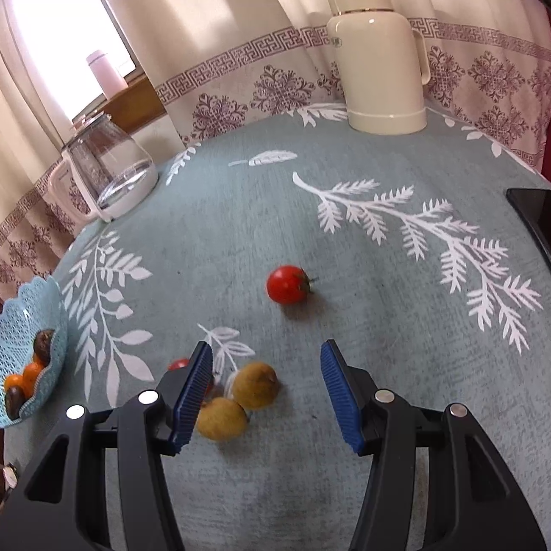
(1) Suppose another picture is butted against this photo's right edge. Is the dark brown fruit at (46, 341) nearer that shared border than the opposite edge?
Solution: No
(2) To reach the dark brown fruit at (46, 341) from the image centre, should the gripper move towards or away from the image's right edge?
Solution: Away from
